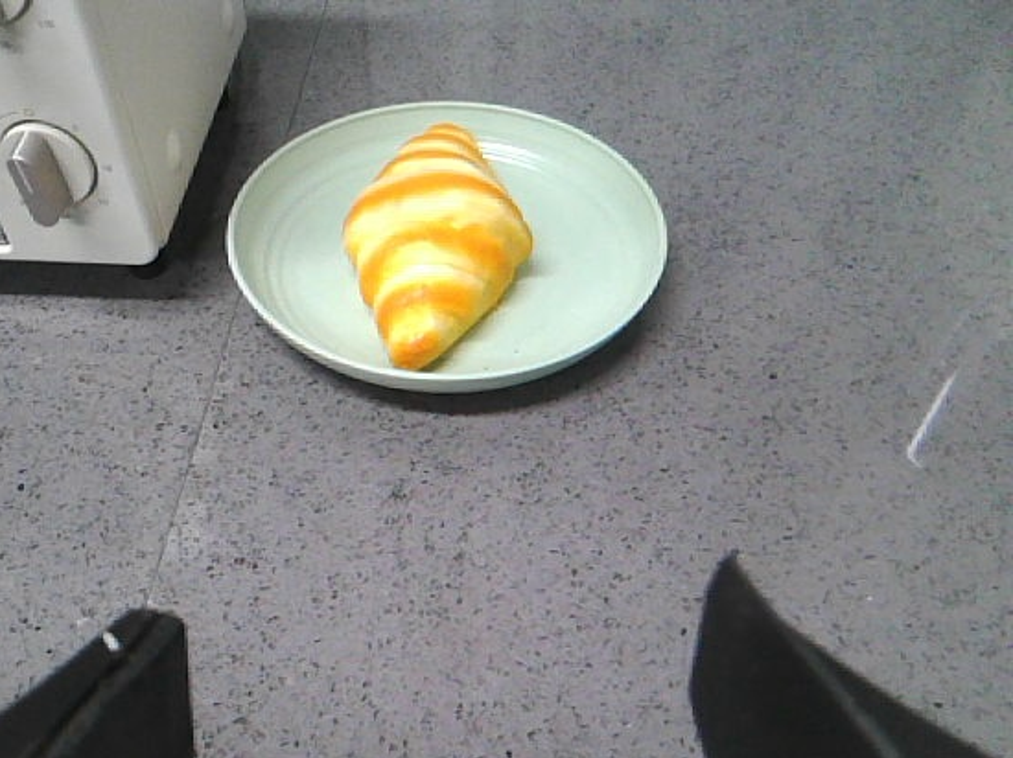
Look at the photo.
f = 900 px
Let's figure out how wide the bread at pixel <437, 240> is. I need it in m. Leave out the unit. 0.075
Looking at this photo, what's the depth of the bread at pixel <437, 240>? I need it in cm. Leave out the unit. 37.6
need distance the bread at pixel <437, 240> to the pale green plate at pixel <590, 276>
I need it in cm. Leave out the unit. 8.2
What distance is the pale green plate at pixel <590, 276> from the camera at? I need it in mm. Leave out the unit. 417
